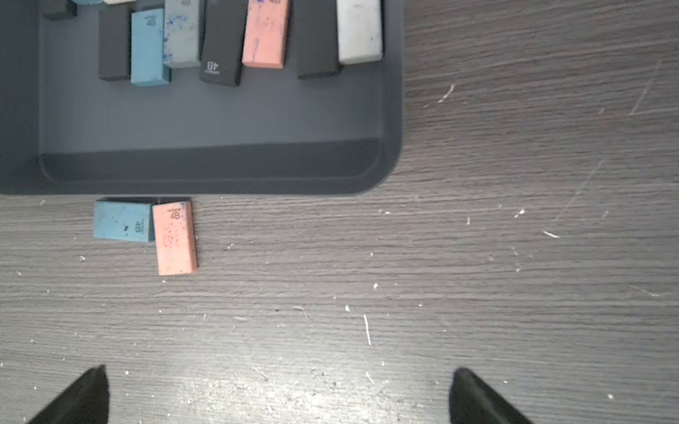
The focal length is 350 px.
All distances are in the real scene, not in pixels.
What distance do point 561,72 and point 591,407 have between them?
164 millimetres

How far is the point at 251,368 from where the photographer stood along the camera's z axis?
228mm

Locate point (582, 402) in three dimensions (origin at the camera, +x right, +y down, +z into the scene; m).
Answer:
(0.124, 0.091, 0.213)

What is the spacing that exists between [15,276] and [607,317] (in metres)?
0.389

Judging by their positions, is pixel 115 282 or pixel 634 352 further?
pixel 115 282

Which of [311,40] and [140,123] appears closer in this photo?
[311,40]

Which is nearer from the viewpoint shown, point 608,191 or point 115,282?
point 608,191

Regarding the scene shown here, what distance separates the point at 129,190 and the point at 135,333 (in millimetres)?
95

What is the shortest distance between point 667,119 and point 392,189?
137mm

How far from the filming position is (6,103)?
0.208 meters

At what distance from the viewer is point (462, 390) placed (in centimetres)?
9.3

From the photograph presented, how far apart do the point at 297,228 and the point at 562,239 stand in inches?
5.71

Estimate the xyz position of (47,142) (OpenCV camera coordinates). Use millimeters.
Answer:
(-221, -49, 232)

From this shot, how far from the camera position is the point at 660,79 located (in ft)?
0.659

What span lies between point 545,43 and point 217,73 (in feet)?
0.612

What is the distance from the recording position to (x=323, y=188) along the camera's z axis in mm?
206

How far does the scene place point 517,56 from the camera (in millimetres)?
205

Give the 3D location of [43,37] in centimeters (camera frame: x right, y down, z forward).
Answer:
(-22.5, -12.4, 22.8)

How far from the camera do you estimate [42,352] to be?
0.797 ft

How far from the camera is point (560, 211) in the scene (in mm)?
208

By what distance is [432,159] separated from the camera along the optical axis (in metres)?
0.212
